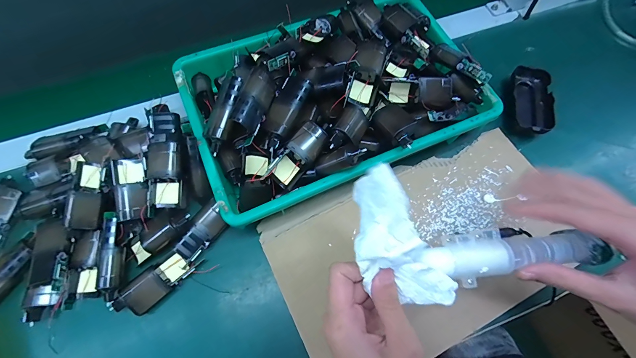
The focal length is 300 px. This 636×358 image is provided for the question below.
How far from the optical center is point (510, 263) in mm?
244

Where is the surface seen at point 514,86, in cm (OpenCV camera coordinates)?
(29.2, -13.7, 44.5)

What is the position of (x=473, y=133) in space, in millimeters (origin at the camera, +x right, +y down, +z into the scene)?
(224, -66, 429)

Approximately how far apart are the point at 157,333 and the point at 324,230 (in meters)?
0.223

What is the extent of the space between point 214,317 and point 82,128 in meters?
0.317

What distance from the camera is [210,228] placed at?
14.13 inches

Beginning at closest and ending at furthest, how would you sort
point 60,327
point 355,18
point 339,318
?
point 339,318 < point 60,327 < point 355,18

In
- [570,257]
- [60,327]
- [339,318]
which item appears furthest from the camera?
[60,327]

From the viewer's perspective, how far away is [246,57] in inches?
15.81

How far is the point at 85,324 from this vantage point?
33.8 cm

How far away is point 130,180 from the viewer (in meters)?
0.355

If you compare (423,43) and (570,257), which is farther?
(423,43)

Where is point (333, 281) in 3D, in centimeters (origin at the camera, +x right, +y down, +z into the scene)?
(1.2, 8.0, 23.2)

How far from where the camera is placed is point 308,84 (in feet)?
1.135

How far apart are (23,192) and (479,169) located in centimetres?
60.2

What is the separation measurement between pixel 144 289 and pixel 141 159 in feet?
0.491

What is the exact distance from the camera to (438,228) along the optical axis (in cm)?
37.3

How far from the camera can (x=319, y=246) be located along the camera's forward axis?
0.367m

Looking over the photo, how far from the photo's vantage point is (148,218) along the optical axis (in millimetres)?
344

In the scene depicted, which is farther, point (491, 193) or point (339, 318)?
point (491, 193)

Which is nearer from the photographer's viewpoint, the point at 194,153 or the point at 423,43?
the point at 194,153

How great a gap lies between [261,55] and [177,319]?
13.03 inches

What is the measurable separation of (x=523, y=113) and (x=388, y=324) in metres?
0.406
